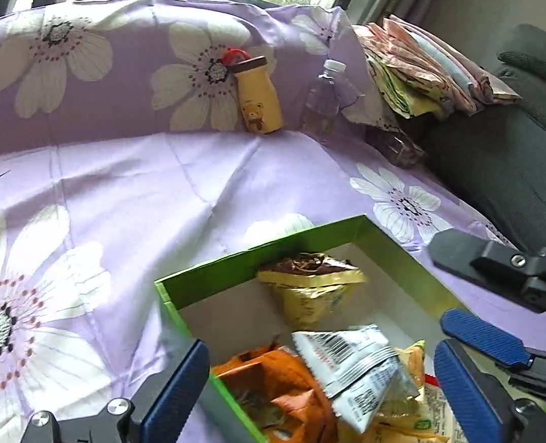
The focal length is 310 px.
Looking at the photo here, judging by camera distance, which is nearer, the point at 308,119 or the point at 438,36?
the point at 308,119

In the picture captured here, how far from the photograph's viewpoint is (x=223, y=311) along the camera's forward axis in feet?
0.760

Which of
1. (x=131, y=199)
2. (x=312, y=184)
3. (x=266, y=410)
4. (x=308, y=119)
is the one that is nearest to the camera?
(x=266, y=410)

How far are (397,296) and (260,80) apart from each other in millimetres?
416

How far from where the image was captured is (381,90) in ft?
2.135

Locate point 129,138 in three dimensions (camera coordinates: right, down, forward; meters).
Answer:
(-0.215, -0.125, 0.416)

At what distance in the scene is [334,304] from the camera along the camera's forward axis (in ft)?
0.726

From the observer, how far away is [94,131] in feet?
1.326

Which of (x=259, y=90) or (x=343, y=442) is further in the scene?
(x=259, y=90)

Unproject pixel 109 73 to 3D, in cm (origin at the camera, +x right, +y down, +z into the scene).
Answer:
(-26.4, -23.6, 40.2)

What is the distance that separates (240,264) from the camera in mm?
210

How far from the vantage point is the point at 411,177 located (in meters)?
0.630

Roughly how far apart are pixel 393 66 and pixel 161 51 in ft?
1.669

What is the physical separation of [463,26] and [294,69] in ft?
3.278

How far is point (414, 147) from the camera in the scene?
649 mm

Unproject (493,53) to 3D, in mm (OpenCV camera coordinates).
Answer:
(821, -714, 875)

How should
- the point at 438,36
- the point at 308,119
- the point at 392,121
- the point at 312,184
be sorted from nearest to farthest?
the point at 312,184 → the point at 308,119 → the point at 392,121 → the point at 438,36

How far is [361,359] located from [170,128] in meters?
0.454

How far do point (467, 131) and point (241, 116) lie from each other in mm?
610

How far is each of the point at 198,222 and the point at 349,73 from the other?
0.451 meters

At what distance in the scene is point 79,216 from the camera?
277 millimetres

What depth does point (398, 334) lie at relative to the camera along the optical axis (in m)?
0.267

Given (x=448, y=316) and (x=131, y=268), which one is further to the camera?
(x=131, y=268)
